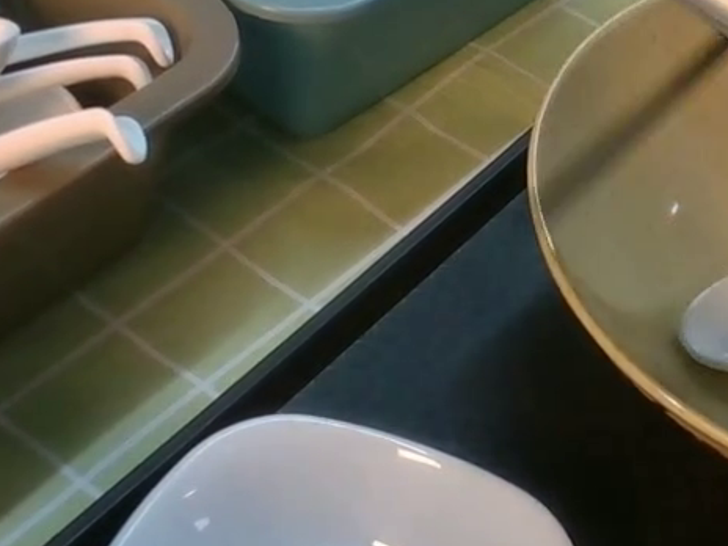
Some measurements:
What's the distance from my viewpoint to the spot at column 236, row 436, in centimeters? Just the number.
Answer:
40.7
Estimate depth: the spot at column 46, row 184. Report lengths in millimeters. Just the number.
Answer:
390
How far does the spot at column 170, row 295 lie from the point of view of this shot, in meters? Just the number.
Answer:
0.479
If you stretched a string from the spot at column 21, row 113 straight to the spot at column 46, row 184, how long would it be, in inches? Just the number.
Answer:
1.9
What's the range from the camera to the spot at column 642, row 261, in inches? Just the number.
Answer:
17.6
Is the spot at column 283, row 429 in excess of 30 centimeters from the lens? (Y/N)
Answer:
Y.
